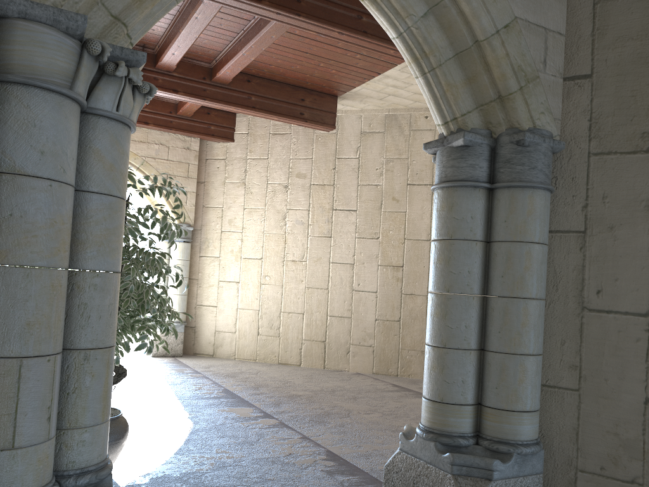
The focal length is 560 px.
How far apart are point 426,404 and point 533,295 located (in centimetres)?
65

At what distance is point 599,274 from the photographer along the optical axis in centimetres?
238

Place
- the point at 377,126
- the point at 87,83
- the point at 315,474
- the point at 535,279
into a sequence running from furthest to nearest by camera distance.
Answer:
the point at 377,126 → the point at 315,474 → the point at 535,279 → the point at 87,83

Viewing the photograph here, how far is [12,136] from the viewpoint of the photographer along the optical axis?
1.42 metres

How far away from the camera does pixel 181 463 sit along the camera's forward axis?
3.18m

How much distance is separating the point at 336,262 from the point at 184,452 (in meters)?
4.10

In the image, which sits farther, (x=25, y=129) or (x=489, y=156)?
(x=489, y=156)

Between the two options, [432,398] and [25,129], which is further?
[432,398]

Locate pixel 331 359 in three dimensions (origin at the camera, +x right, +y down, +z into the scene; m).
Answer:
(0.08, 1.15, 7.15)

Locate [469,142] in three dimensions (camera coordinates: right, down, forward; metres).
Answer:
(0.61, -0.53, 2.37)

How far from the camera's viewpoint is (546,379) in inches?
97.3

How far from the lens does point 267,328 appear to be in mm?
7406

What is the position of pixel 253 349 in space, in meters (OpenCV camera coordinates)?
(-0.94, 1.06, 7.44)

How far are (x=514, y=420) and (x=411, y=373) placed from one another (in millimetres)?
4621

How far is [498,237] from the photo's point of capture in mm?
2369

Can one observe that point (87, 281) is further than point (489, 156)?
No

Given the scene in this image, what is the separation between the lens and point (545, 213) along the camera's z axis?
2351 millimetres

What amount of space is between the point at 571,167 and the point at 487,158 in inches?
15.5

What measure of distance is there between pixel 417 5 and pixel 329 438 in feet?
9.18

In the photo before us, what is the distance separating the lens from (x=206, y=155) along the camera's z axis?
25.5 feet

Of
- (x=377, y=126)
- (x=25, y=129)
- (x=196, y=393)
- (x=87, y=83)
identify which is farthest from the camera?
(x=377, y=126)

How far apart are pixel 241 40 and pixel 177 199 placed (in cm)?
265

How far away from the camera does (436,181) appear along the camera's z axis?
250cm
